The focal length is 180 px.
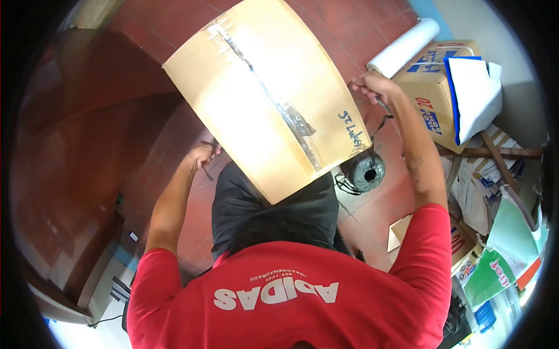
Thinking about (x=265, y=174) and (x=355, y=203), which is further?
(x=355, y=203)

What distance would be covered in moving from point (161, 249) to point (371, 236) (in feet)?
3.390

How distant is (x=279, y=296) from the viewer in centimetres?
20.4

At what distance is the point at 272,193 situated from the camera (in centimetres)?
43.3

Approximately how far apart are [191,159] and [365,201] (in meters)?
0.751

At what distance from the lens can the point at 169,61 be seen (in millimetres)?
262

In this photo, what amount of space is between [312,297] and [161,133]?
29.12 inches

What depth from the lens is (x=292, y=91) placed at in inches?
12.79

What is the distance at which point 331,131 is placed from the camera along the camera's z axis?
367 millimetres

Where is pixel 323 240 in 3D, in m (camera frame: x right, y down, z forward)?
(0.117, 0.162, 0.483)

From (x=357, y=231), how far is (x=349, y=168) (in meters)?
0.459

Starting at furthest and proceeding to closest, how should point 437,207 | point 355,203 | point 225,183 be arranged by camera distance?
point 355,203
point 225,183
point 437,207

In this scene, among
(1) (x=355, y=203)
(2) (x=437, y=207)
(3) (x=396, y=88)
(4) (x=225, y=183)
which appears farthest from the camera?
(1) (x=355, y=203)

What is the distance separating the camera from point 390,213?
0.855m

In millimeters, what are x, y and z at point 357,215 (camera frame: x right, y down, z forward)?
(377, 161, 827)

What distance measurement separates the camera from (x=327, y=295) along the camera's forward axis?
0.211 meters

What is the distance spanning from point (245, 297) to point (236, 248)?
214 millimetres

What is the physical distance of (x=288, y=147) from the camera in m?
0.382

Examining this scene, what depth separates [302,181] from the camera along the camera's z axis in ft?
1.386

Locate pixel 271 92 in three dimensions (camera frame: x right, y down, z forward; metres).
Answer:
(-0.021, -0.184, 0.324)

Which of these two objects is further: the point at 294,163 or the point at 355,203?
the point at 355,203

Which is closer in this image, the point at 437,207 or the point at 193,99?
the point at 437,207

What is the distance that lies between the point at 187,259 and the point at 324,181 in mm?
994
